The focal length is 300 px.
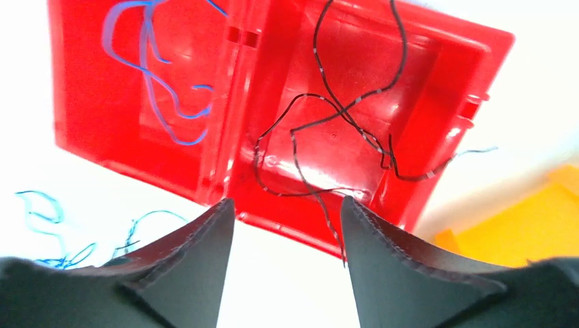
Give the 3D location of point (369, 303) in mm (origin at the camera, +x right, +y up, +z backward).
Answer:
(28, -47, -99)

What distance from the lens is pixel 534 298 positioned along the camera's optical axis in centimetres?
3.7

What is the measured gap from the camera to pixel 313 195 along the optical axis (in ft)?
0.830

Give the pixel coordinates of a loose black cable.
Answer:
(319, 122)

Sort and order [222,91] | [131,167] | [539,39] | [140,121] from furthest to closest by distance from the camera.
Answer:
[140,121] → [131,167] → [539,39] → [222,91]

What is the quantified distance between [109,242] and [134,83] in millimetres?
202

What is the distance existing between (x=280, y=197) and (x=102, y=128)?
5.88 inches

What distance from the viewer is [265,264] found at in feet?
0.972

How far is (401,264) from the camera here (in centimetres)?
7.1

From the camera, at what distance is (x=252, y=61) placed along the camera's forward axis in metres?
0.148

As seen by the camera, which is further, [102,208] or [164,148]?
[102,208]

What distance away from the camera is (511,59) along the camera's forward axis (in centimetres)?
18.7

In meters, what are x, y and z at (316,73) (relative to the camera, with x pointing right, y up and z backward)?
(0.021, 0.066, -0.216)

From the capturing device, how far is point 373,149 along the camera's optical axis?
8.97 inches

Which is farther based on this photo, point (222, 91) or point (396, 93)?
point (396, 93)

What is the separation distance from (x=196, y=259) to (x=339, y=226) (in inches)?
6.48

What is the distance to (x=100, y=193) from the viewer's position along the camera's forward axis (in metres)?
0.311

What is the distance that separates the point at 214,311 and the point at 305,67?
0.558 feet

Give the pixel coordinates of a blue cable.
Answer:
(150, 76)
